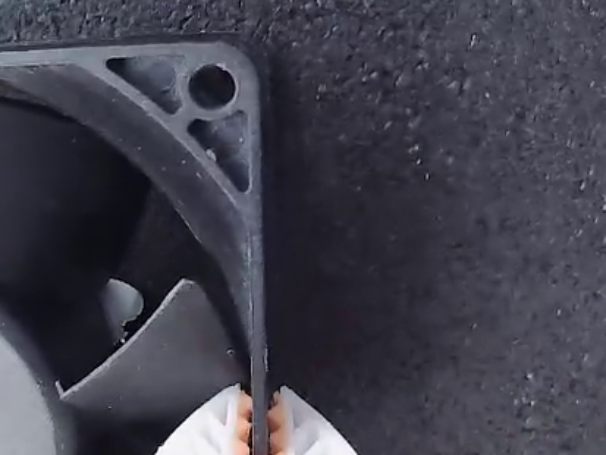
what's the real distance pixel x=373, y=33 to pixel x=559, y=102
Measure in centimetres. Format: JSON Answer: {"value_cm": 3.0}
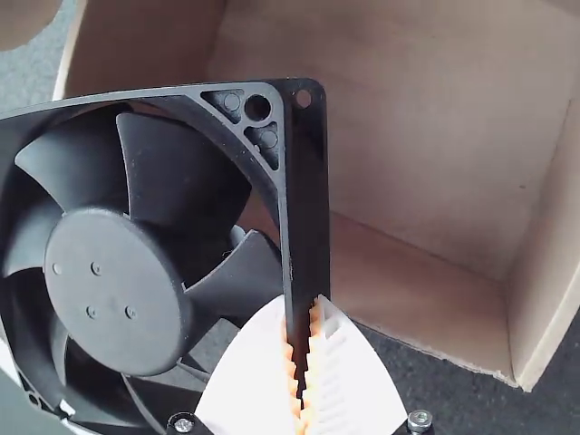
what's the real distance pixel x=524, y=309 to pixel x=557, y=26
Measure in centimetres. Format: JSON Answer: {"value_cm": 11.9}
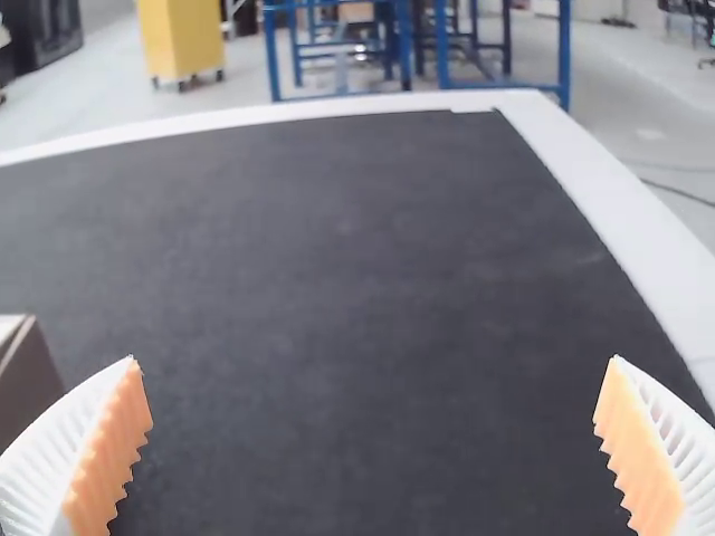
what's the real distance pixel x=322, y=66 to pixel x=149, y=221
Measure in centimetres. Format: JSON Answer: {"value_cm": 426.3}
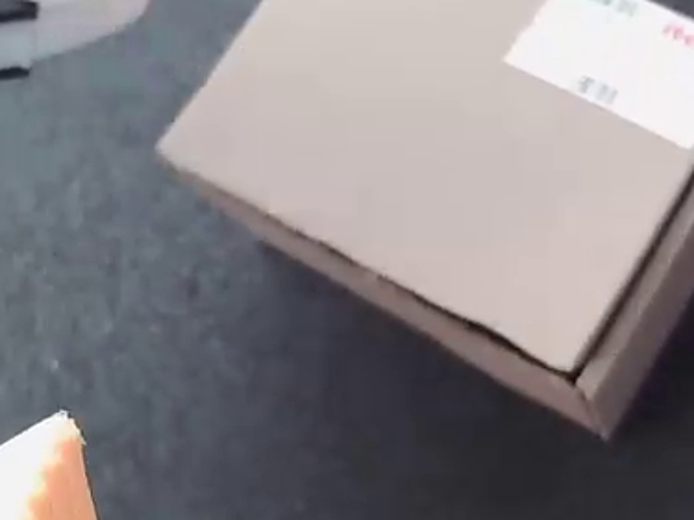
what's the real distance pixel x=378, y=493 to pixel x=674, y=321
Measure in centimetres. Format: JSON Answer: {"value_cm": 13.0}
